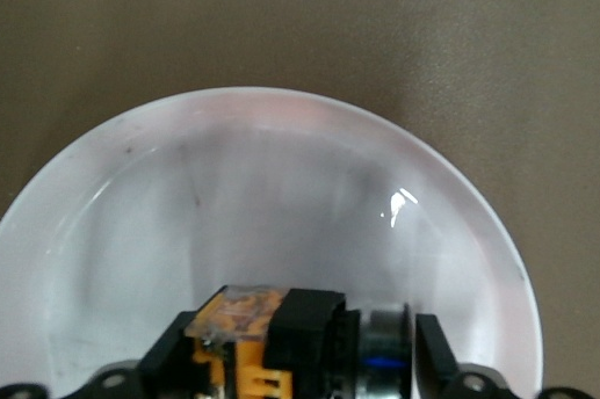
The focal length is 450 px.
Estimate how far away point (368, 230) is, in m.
0.155
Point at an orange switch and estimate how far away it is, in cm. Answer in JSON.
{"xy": [298, 358], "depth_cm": 12.4}
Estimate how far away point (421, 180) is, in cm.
14.8
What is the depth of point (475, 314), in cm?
15.7
